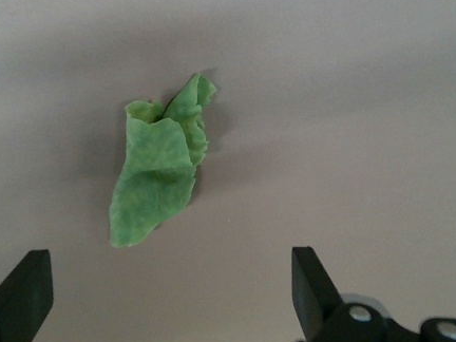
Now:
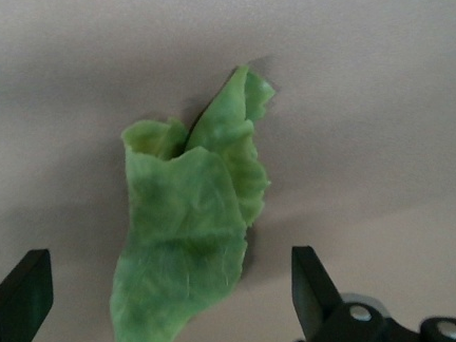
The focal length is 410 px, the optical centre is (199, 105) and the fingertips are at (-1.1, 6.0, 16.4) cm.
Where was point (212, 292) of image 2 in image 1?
[171, 207]
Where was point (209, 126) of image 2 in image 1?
[176, 106]
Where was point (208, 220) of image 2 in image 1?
[171, 161]
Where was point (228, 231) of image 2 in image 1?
[183, 169]
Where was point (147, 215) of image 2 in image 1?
[136, 154]
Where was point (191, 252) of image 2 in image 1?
[160, 180]
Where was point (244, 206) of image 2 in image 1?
[192, 155]
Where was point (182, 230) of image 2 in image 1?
[155, 165]
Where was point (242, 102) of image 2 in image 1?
[195, 95]
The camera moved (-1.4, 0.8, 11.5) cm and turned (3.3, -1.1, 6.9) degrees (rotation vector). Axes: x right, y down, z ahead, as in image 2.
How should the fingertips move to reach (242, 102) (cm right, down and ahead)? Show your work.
In image 1: (195, 95)
Lens distortion: small
Without the rotation = (195, 95) rotated by (-3.3, 1.1, -6.9) degrees = (203, 119)
Shift in x = 203 - 242 = -39 px
Pixels from centre = 203 - 199 = 4 px
Depth = (focal length * move right - pixels from centre * move ahead) / shift = (410 * (-1.4) - 4 * 11.5) / (-39) = (-574 - 46) / (-39) = -620 / (-39) = 15.9 cm
Right of the camera = (x - centre x) * depth / focal length = (242 - 199) * 15.9 / 410 = 1.7 cm
Down from the camera = (y - centre y) * depth / focal length = (102 - 105) * 15.9 / 410 = -0.1 cm
Offset = (right, down, depth) - fingertips = (1.7, -0.1, 15.9) - (-1.1, 6.0, 16.4) = (2.8, -6.1, -0.5) cm
Between the fingers? no
